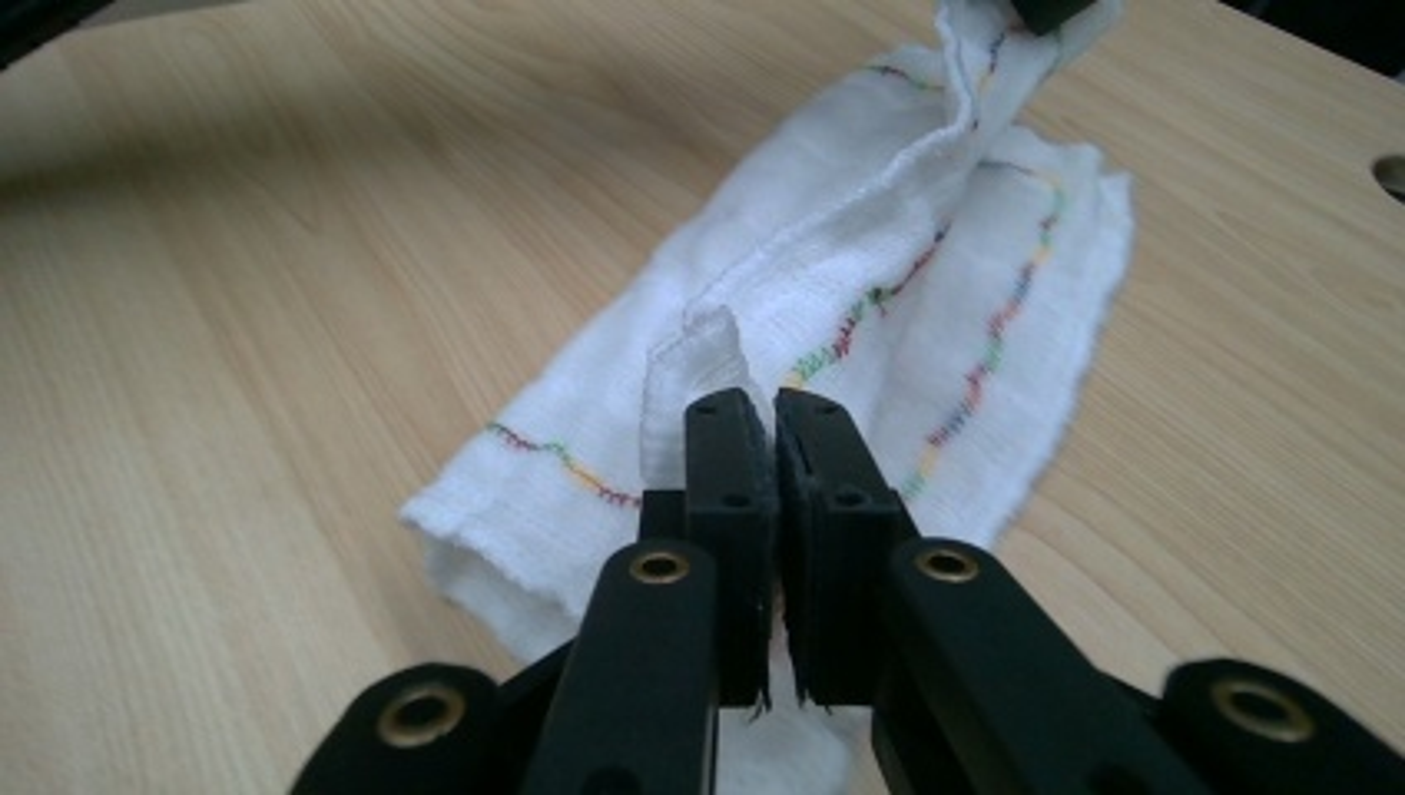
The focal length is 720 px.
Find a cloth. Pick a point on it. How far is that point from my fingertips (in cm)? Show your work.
Where the fingertips would meet: at (758, 439), depth ~ 11.2 cm
Cloth: at (922, 336), depth ~ 22.9 cm
Ahead = object depth - fingertip depth = 22.9 - 11.2 = 11.7 cm
Right of the fingertips ~ 6.2 cm
Down from the fingertips ~ -2.6 cm
Straight-line distance = sqrt(ahead**2 + right**2 + down**2) = sqrt(11.7**2 + 6.2**2 + (-2.6)**2) = 13.5 cm
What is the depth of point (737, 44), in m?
0.337
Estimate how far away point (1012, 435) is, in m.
0.214
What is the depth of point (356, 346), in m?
0.216
